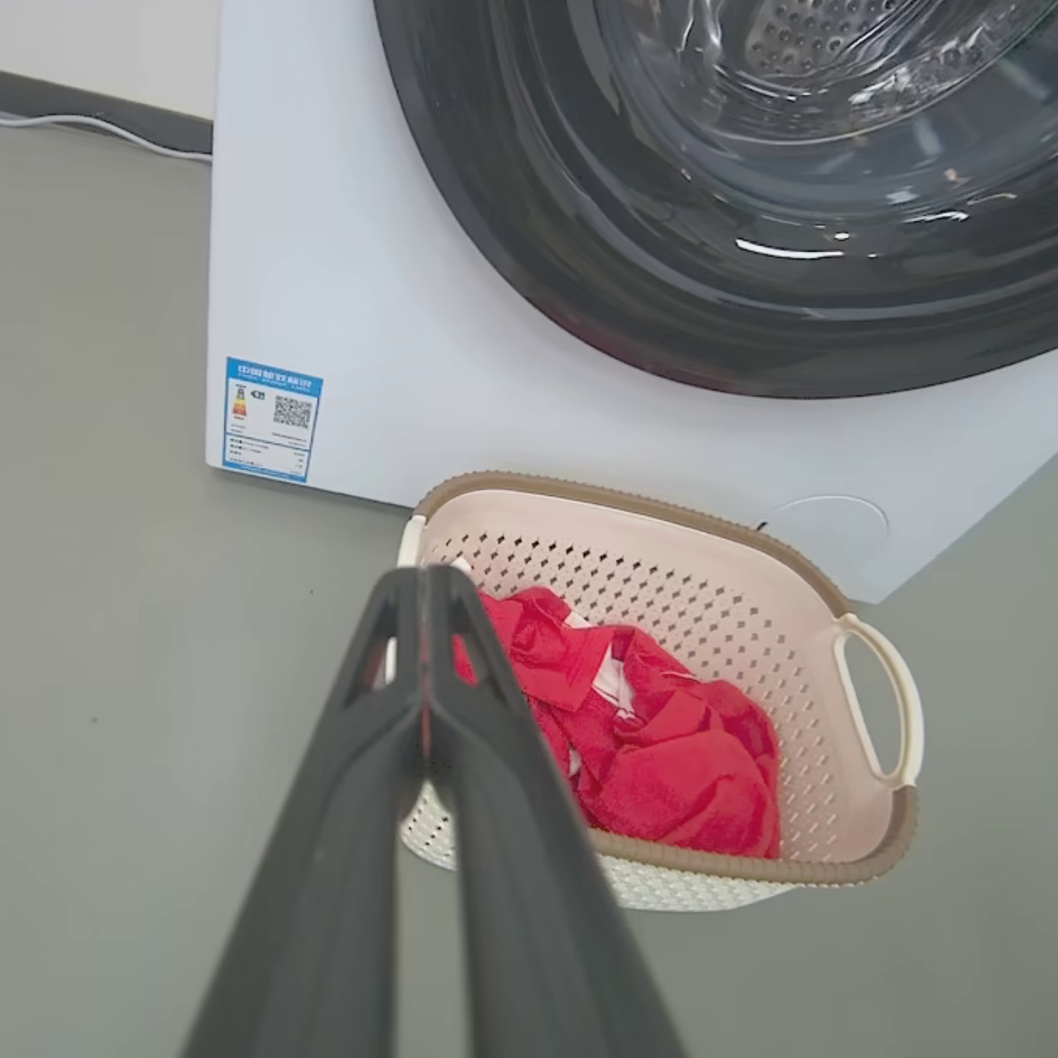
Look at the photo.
Measure the width of the blue-bordered label at x=268, y=394 from the image.
a: 0.035 meters b: 0.127 meters c: 0.067 meters
Answer: c
Of the two, the basket at x=655, y=565 and the washing machine at x=724, y=223, which is closest to the camera?
a: the basket b: the washing machine
Answer: b
How far away from the viewer does the handle at x=854, y=627 sit?
a: 0.690 meters b: 1.009 meters c: 0.472 meters d: 0.323 meters
Answer: c
